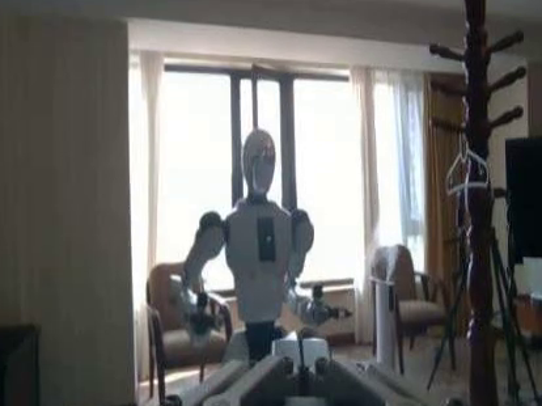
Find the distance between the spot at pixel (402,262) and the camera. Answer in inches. 172.2 inches.
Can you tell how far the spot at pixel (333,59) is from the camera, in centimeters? 422.5 centimeters.
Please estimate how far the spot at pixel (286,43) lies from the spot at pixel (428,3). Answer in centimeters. 129.3 centimeters.
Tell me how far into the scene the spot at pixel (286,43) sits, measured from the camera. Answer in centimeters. 377.4 centimeters.
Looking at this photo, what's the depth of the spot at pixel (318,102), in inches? 197.4 inches.
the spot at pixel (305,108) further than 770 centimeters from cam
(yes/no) No.
